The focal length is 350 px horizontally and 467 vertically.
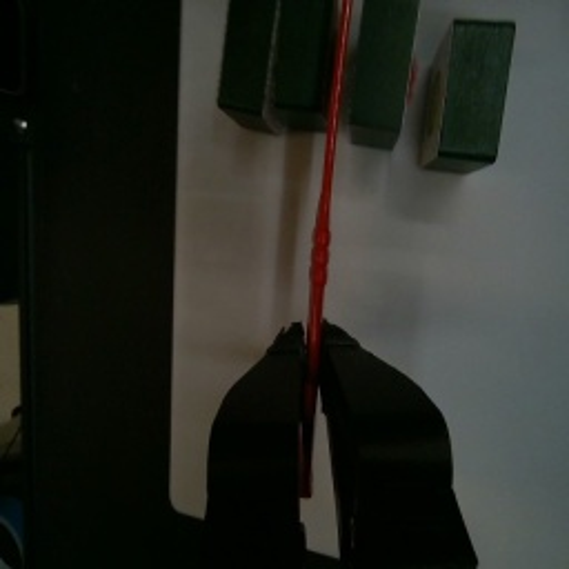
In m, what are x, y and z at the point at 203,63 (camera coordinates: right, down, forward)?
(-0.047, -0.093, 0.193)

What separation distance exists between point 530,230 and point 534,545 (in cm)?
12.4

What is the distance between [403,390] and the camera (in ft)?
0.267

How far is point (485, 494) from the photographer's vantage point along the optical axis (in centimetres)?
18.5

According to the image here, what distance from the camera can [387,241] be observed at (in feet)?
0.604

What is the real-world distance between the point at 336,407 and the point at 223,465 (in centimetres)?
3.3

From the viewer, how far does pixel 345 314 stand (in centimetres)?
19.0

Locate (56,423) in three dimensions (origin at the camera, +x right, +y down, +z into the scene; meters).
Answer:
(-0.155, 0.070, 0.232)

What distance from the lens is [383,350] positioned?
0.189m

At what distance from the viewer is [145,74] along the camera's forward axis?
20.2 centimetres

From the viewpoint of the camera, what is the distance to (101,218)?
215mm

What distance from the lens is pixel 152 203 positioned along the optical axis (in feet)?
0.681

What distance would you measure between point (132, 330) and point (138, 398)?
33 mm

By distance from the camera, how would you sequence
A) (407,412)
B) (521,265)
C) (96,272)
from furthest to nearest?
1. (96,272)
2. (521,265)
3. (407,412)

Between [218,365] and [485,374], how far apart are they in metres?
0.147

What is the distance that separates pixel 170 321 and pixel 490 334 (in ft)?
0.588

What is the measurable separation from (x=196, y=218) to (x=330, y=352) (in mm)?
127

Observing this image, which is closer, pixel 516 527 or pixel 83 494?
pixel 516 527

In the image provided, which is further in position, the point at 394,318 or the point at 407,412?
the point at 394,318

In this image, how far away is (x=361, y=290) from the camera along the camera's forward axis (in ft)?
0.617

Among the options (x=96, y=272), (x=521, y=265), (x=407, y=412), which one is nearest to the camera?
(x=407, y=412)

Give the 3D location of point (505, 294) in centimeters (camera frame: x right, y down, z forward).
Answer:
(11.2, 0.4, 17.6)
